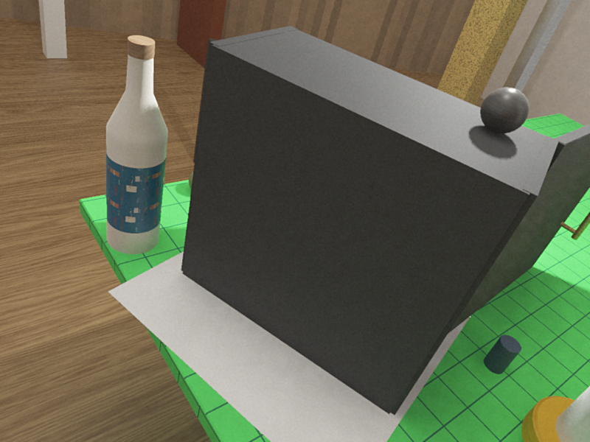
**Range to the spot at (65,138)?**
From the viewpoint of this photo, the spot at (65,138) is 2088 mm away.

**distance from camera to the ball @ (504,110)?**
The camera is separated from the ball @ (504,110) by 458 mm.

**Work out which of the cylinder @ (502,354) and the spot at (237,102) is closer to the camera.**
Weighing the cylinder @ (502,354) against the spot at (237,102) for camera distance, the nearer is the spot at (237,102).

